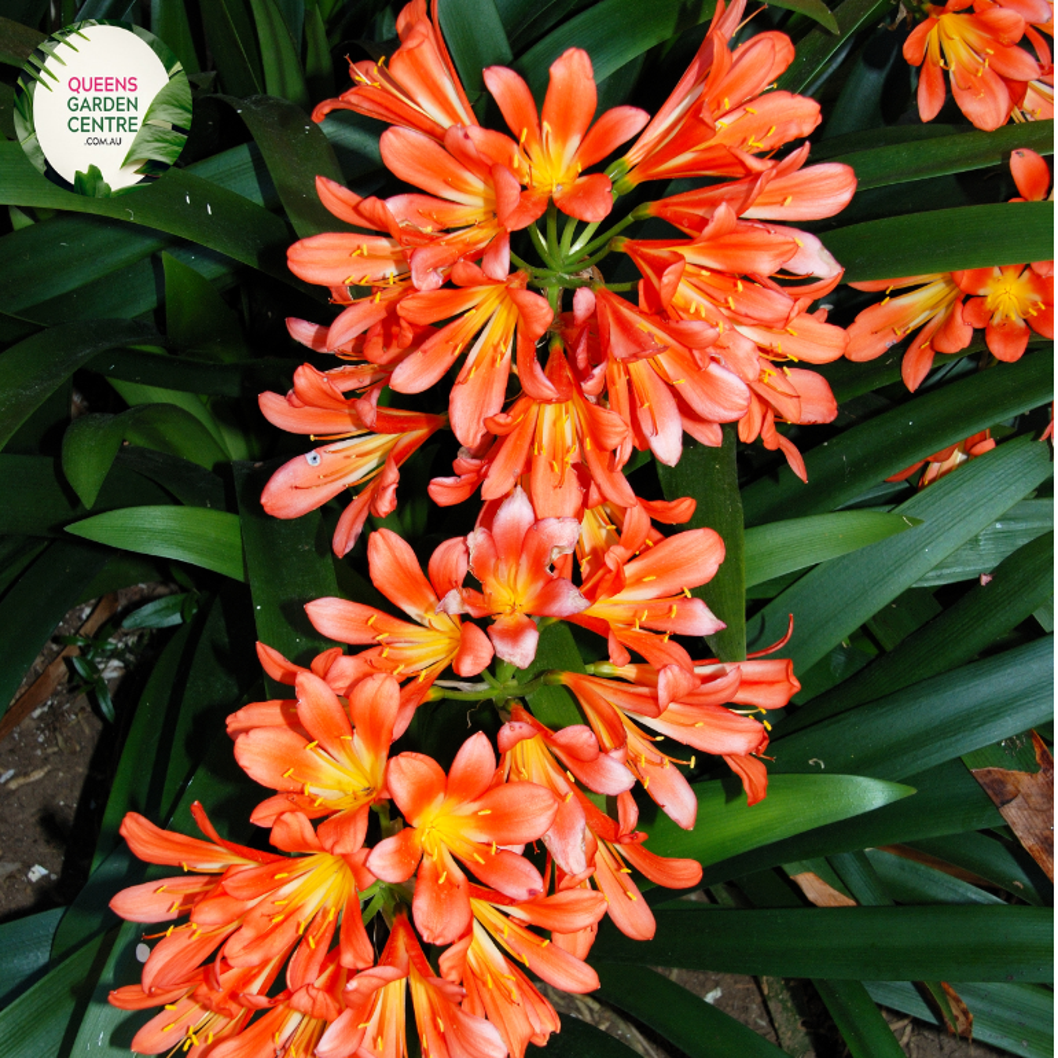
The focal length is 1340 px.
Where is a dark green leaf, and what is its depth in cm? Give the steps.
Location: (848, 941)
Endpoints: (597, 941), (1050, 946)
Apparent span = √((1050 - 597)² + (946 - 941)²) = 453 px
Real span ≈ 20.6 cm
Distance = focal length × real span / apparent span = 1340 × 20.6 / 453 = 60.9 cm
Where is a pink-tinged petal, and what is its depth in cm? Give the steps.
Location: (568, 105)
Endpoints: (561, 169), (576, 48)
Apparent span = √((576 - 561)² + (169 - 48)²) = 122 px
Real span ≈ 4.3 cm
Distance = focal length × real span / apparent span = 1340 × 4.3 / 122 = 47.2 cm
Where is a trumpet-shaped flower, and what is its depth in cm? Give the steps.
Location: (460, 834)
Endpoints: (425, 939), (491, 746)
Apparent span = √((491 - 425)² + (939 - 746)²) = 204 px
Real span ≈ 6.9 cm
Distance = focal length × real span / apparent span = 1340 × 6.9 / 204 = 45.3 cm
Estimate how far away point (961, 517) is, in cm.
66.1
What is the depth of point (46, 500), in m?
0.631
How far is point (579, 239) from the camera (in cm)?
53.0
